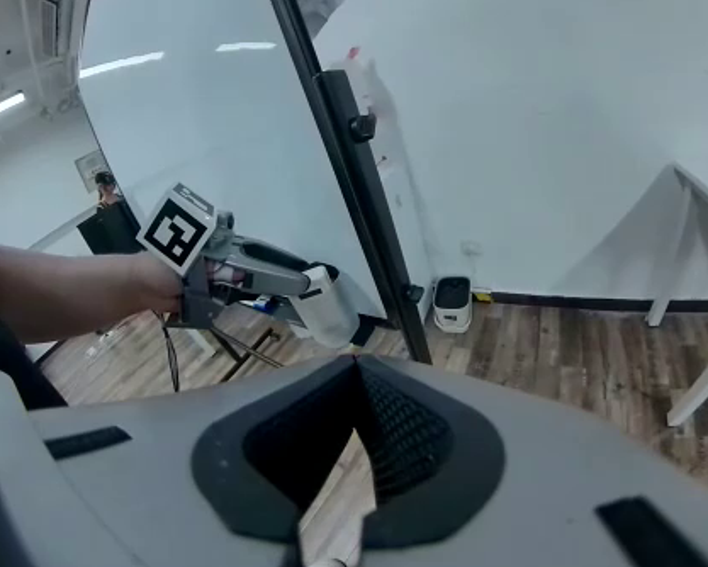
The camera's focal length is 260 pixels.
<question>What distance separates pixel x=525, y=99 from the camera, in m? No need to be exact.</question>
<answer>0.66 meters, roughly.</answer>
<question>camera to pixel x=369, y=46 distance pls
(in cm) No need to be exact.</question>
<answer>Approximately 77 centimeters.</answer>
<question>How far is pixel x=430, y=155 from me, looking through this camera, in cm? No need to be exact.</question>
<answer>Roughly 98 centimeters.</answer>
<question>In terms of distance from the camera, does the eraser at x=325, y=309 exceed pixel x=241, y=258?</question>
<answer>Yes.</answer>
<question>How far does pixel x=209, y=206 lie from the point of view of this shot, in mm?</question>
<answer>Roughly 271 millimeters from the viewpoint.</answer>
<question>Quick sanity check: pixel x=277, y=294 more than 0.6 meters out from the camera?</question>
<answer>No.</answer>
